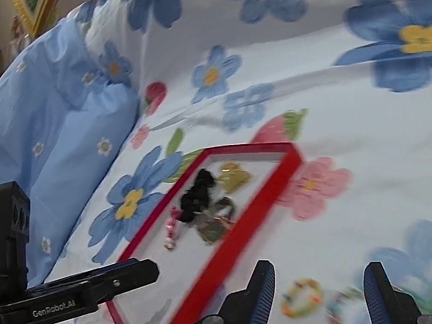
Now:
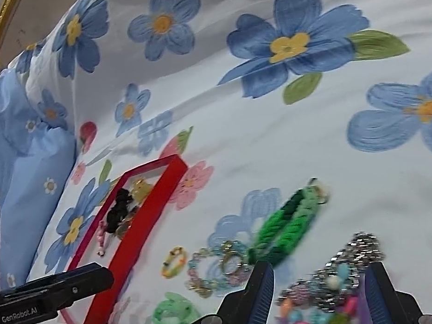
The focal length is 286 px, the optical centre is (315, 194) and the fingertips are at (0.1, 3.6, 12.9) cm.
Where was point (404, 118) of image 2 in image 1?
out of view
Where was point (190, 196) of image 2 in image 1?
[316, 205]
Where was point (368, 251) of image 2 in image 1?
out of view
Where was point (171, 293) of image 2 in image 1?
out of view
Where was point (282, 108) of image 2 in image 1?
out of view
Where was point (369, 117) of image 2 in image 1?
out of view
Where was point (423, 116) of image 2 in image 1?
out of view
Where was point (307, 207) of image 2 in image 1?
out of view
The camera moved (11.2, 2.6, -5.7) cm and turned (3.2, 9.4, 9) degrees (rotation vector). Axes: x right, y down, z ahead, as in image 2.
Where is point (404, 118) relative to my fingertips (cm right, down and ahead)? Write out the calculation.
In image 1: out of view, so can't triangulate
Depth: about 24.2 cm
Right of the camera: about 8.0 cm
Down from the camera: about -6.8 cm
From the fingertips = (right, down, depth) - fingertips = (8.0, -6.8, 24.2) - (0.1, 3.6, 12.9) = (7.9, -10.4, 11.3) cm
Would the fingertips close on that exact spot? no
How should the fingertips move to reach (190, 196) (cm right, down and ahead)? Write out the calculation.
In image 1: (316, 205)
Lens distortion: too large to triangulate
Depth: about 32.7 cm
Right of the camera: about -15.4 cm
Down from the camera: about 0.2 cm
From the fingertips = (right, down, depth) - fingertips = (-15.4, 0.2, 32.7) - (0.1, 3.6, 12.9) = (-15.5, -3.4, 19.8) cm
Would the fingertips close on that exact spot? no
